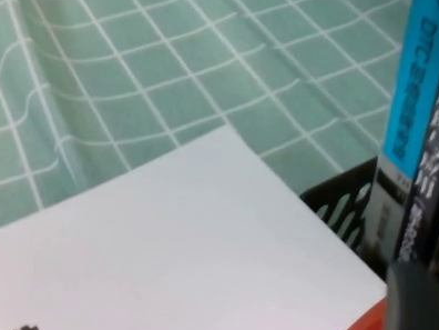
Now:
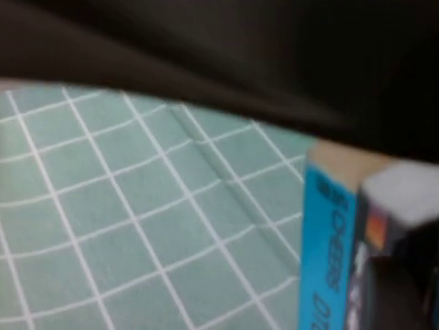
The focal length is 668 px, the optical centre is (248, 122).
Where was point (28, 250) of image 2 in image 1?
[103, 95]
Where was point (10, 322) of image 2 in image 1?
[100, 145]
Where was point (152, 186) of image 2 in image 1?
[204, 49]
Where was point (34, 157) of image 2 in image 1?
[95, 25]
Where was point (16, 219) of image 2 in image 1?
[89, 72]
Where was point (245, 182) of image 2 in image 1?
[287, 48]
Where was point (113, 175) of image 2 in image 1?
[168, 40]
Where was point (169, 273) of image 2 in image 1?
[228, 116]
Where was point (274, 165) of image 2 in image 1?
[312, 34]
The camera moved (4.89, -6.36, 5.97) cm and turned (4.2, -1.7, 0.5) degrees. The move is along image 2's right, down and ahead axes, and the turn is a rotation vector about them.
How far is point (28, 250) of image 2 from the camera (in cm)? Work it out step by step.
In image 1: (103, 95)
Lens distortion: small
Corrected for the turn = (103, 95) rotated by (-4.2, 1.7, -0.5) degrees = (124, 145)
Parallax in y = 145 - 250 = -105 px
Pixels from centre = 145 - 122 = 23 px
Depth = (focal length × move down - pixels from centre × move ahead) / parallax = (668 × (-6.36) - 23 × 5.97) / (-105) = (-4248.48 - 137.31) / (-105) = -4385.79 / (-105) = 41.8 cm
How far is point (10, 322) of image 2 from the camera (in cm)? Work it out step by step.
In image 1: (100, 145)
Lens distortion: small
Corrected for the turn = (100, 145) rotated by (-4.2, 1.7, -0.5) degrees = (120, 195)
Parallax in y = 195 - 322 = -127 px
Pixels from centre = 195 - 122 = 73 px
Depth = (focal length × move down - pixels from centre × move ahead) / parallax = (668 × (-6.36) - 73 × 5.97) / (-127) = (-4248.48 - 435.81) / (-127) = -4684.29 / (-127) = 36.9 cm
